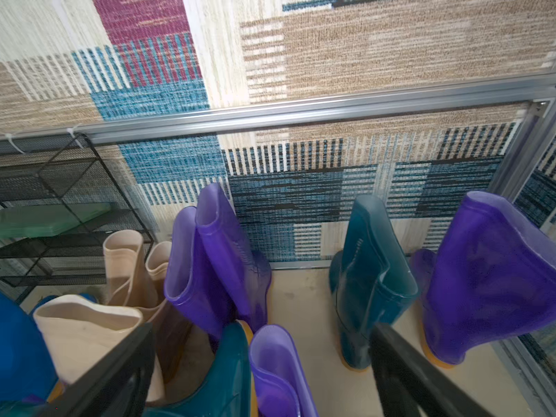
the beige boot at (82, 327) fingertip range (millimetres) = 269
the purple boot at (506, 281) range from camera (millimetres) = 310
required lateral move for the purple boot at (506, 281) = right
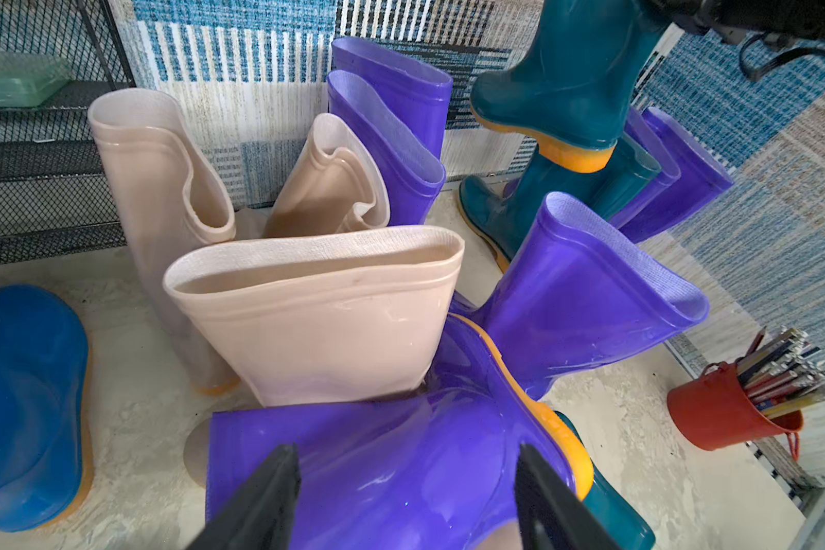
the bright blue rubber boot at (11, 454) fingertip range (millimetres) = 306
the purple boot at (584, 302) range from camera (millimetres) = 337
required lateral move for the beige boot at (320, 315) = left
